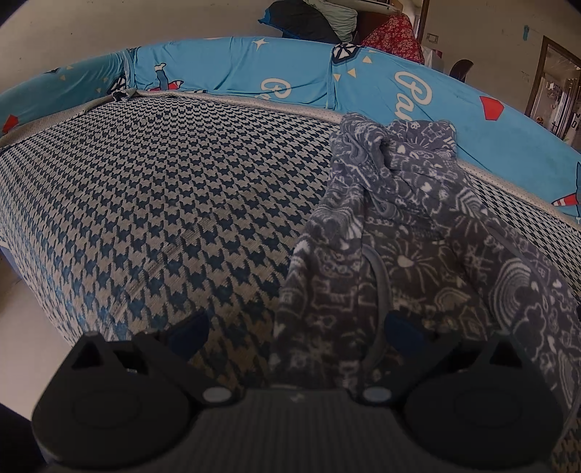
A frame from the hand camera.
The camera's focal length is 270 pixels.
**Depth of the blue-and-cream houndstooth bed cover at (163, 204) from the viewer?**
9.9in

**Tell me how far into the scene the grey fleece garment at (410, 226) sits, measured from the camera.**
9.3in

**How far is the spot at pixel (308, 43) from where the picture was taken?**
18.5in

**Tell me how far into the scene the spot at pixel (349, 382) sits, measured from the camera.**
5.0in

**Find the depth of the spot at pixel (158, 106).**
20.2in

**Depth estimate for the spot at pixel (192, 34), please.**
40.6in

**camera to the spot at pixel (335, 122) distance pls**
19.2in

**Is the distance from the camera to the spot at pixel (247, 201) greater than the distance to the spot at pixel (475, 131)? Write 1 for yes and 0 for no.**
0

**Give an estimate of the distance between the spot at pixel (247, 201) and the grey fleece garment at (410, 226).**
6.5in

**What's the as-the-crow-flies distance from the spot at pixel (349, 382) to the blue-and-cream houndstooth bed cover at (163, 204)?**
9.3in

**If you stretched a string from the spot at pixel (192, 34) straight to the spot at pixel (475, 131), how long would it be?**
57.1in

